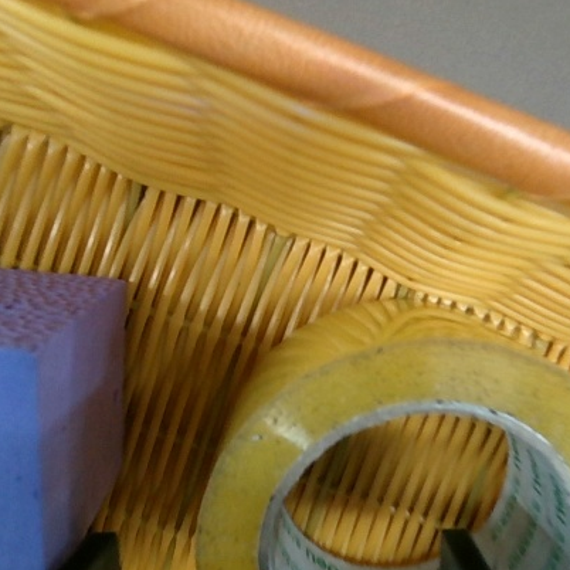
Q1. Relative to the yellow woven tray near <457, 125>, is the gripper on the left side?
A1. Yes

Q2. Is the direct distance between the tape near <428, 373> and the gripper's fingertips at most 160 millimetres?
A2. Yes

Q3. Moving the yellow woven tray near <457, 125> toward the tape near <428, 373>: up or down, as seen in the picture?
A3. down

